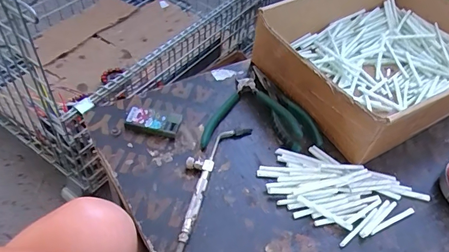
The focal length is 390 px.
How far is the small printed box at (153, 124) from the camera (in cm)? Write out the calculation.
Edges: (126, 115), (179, 127)
Actual span across the view: about 7.0 cm
Apparent span = sqrt((179 - 126)^2 + (127 - 115)^2) = 54 px
Distance from the camera = focal length * actual span / apparent span = 390 * 7.0 / 54 = 50.6 cm
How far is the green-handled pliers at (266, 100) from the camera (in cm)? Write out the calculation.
Edges: (201, 136), (303, 135)
Actual span across the view: about 13.6 cm
Apparent span = sqrt((303 - 201)^2 + (136 - 135)^2) = 102 px
Distance from the camera = focal length * actual span / apparent span = 390 * 13.6 / 102 = 52.0 cm
